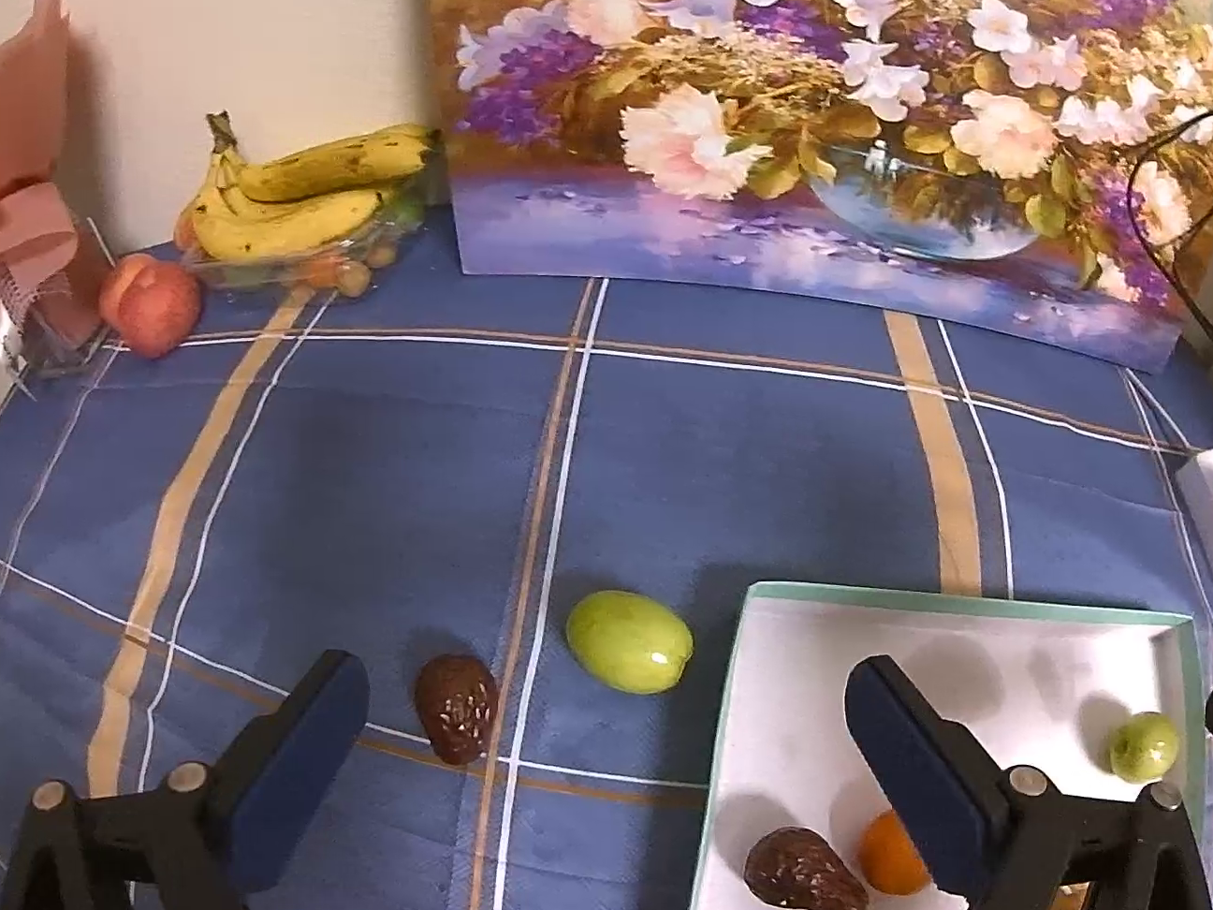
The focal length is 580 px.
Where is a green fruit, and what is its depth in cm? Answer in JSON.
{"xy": [626, 639], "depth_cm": 21.0}
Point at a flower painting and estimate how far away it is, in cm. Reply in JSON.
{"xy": [875, 66], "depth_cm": 22.9}
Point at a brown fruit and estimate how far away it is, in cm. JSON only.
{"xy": [792, 868], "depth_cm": 16.2}
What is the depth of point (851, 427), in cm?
28.8
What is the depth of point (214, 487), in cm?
28.5
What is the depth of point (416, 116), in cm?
35.1
